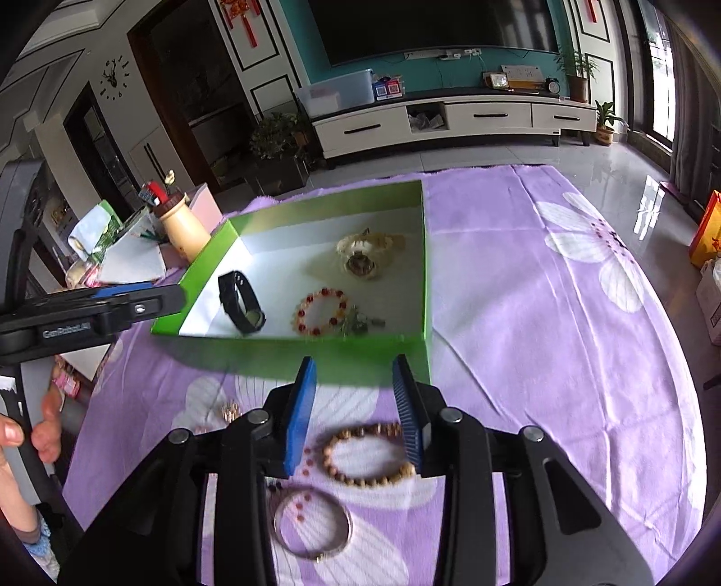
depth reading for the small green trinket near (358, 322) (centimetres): 25.7
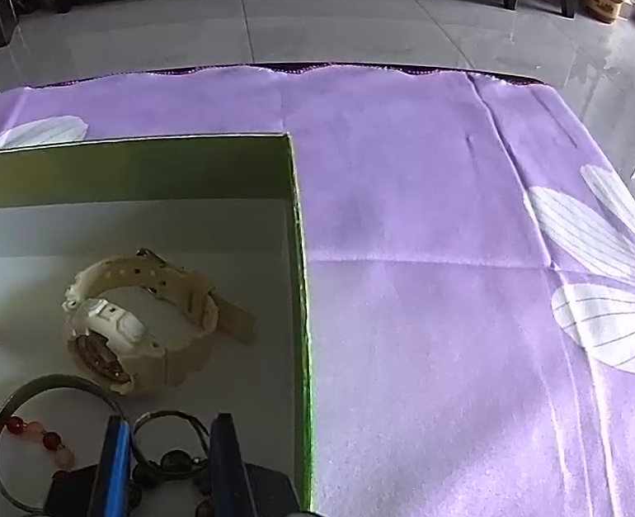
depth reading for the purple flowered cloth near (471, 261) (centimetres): 26.8
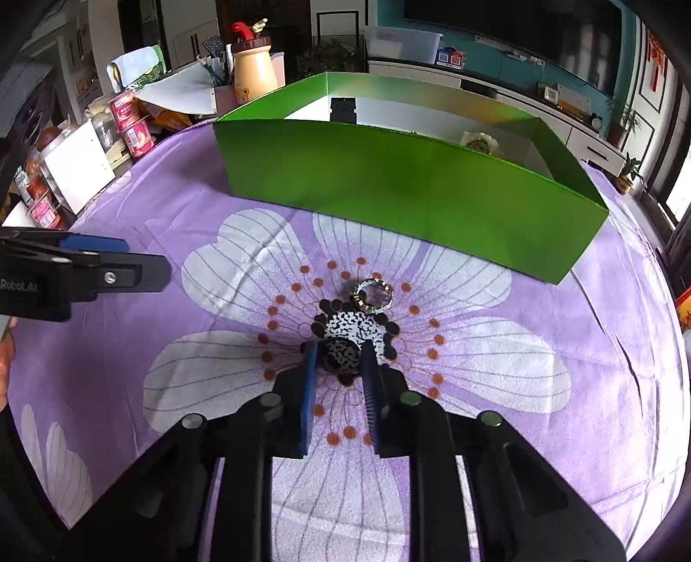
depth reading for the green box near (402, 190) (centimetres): 15.2
